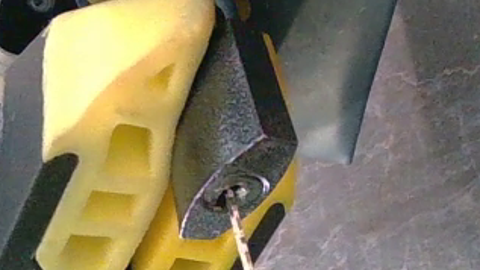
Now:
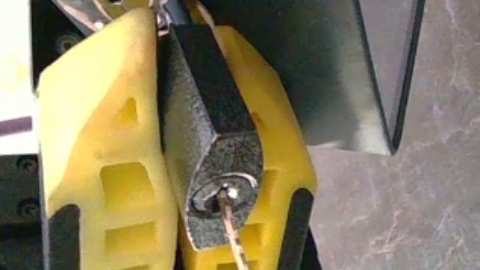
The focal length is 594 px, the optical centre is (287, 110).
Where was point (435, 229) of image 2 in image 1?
[318, 248]
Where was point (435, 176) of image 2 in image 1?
[329, 196]
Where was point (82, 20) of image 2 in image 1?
moved
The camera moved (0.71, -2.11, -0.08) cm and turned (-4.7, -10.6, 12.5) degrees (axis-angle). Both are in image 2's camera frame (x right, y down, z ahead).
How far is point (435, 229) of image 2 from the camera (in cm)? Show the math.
Same point in image 1: (318, 248)
Lens distortion: small
Corrected for the turn = (318, 248) rotated by (4.7, 10.6, -12.5) degrees = (453, 179)
Disparity in y = 179 - 229 = -50 px
Pixels from centre = 179 - 110 = 69 px
Depth = (focal length * move down - pixels from centre * move ahead) / disparity = (594 * (-2.11) - 69 * (-0.08)) / (-50) = (-1253.34 - (-5.52)) / (-50) = -1247.82 / (-50) = 25.0 cm
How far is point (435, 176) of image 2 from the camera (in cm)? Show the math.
Same point in image 1: (329, 196)
Lens distortion: small
Corrected for the turn = (329, 196) rotated by (4.7, 10.6, -12.5) degrees = (454, 125)
Disparity in y = 125 - 176 = -51 px
Pixels from centre = 125 - 110 = 15 px
Depth = (focal length * move down - pixels from centre * move ahead) / disparity = (594 * (-2.11) - 15 * (-0.08)) / (-51) = (-1253.34 - (-1.2)) / (-51) = -1252.14 / (-51) = 24.6 cm
